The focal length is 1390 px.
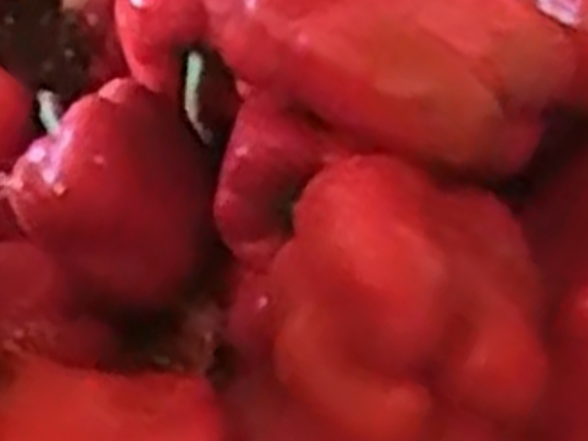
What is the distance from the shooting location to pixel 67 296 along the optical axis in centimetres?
62.0

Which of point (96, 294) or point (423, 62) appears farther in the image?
point (96, 294)

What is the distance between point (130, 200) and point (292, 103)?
3.34 inches

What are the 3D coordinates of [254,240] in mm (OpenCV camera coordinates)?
(-16, 8, 566)

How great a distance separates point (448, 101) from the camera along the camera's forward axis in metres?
0.515

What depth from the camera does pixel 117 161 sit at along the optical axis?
605 mm

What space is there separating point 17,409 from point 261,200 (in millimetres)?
126

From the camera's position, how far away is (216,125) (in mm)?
633

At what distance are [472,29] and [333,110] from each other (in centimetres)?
6.2

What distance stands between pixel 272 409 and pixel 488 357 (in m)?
0.091

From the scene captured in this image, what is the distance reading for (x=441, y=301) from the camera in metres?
0.453

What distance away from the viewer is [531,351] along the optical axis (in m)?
0.474

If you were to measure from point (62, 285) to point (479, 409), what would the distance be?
221 millimetres

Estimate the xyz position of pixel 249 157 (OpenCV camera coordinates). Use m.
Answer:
(-0.018, -0.025, 0.562)

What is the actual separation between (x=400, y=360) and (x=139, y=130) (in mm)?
231

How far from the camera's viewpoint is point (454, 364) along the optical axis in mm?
463

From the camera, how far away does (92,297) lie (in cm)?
62.1

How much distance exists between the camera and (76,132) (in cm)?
62.4

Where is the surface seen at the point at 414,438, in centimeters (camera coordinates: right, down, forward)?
(4.2, 7.6, 48.4)
